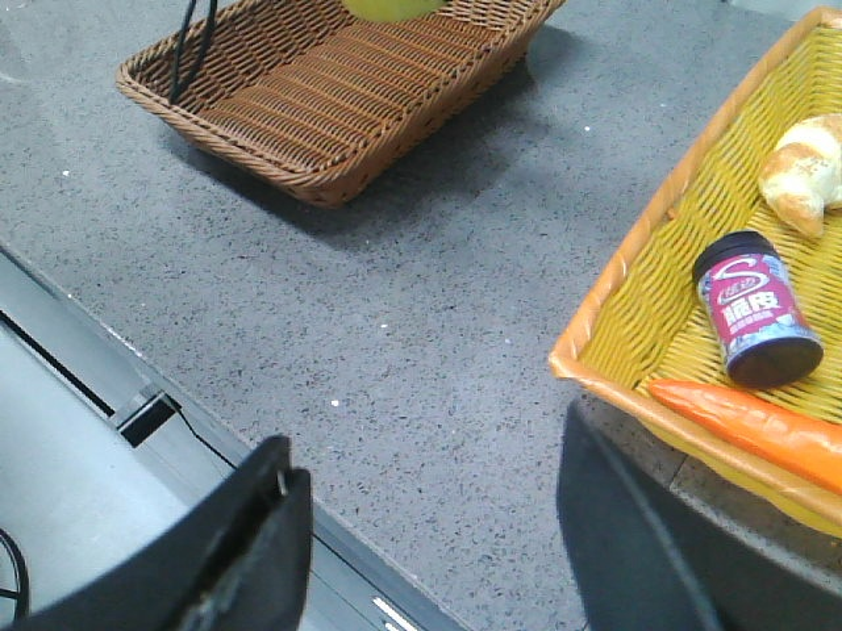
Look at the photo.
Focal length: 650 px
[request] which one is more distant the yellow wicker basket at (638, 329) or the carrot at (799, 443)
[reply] the yellow wicker basket
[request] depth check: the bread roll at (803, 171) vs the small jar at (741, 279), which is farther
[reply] the bread roll
